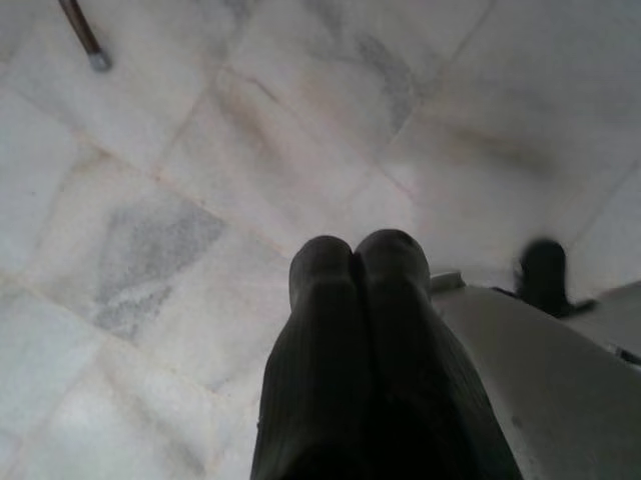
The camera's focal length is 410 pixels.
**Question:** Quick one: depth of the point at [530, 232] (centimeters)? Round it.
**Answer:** 61 cm

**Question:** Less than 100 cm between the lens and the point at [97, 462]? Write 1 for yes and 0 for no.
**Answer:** 1

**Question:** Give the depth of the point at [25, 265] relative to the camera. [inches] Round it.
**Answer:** 25 in

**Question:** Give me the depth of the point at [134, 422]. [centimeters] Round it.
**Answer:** 66 cm

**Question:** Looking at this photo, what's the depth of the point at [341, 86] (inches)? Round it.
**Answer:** 24 in

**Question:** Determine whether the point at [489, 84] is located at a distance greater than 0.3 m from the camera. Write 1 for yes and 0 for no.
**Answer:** 1

